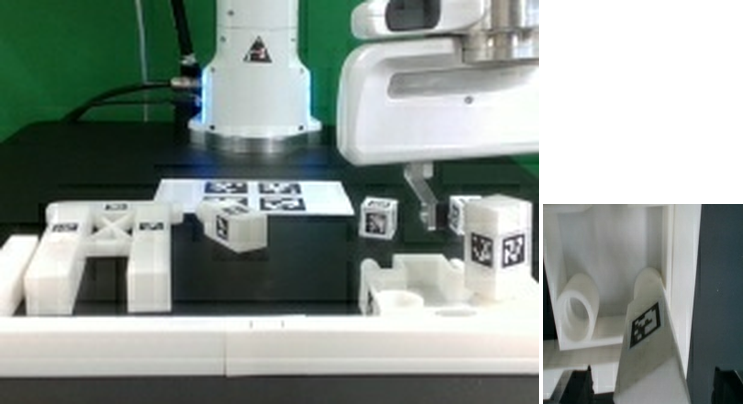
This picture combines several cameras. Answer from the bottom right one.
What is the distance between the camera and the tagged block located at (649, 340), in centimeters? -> Roughly 8.6 cm.
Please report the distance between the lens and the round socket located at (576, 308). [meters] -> It's about 0.156 m away.
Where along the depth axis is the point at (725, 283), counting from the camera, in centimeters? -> Estimated at 16.5 cm.
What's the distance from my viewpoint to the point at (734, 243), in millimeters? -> The camera is 155 mm from the point at (734, 243).
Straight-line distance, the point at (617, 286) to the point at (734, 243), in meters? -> ~0.128 m
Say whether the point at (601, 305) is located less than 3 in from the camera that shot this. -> no
